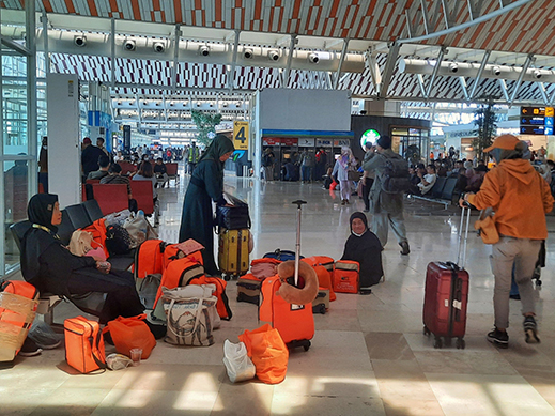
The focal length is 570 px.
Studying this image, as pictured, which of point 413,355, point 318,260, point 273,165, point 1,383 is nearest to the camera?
point 1,383

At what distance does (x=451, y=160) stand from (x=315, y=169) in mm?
7787

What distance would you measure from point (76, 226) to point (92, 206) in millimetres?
794

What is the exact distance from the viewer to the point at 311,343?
4.11 meters

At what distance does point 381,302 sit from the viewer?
5336 millimetres

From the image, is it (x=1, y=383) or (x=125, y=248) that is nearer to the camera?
(x=1, y=383)

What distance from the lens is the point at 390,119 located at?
27.2 metres

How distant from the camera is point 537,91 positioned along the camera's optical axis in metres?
34.8

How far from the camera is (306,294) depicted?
384 centimetres

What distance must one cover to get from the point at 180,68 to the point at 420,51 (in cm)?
1213

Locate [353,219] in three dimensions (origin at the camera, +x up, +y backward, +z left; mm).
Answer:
(-123, -5963, -795)

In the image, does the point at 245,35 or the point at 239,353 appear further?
the point at 245,35

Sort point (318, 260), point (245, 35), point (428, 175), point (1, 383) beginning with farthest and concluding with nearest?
point (245, 35) > point (428, 175) > point (318, 260) > point (1, 383)

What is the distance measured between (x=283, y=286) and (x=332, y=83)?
22445mm

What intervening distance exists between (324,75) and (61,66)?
41.5 ft

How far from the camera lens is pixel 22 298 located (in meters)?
3.55

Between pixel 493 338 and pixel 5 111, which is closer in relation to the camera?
pixel 493 338

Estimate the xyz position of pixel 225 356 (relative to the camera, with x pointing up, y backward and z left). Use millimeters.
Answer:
(-930, -3535, 328)

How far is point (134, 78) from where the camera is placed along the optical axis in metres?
31.1

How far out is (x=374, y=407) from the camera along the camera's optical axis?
120 inches

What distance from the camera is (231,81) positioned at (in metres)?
21.9

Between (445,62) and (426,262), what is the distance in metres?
20.2

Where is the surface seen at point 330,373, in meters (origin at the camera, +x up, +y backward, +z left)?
(-1.03, -3.52, -0.33)
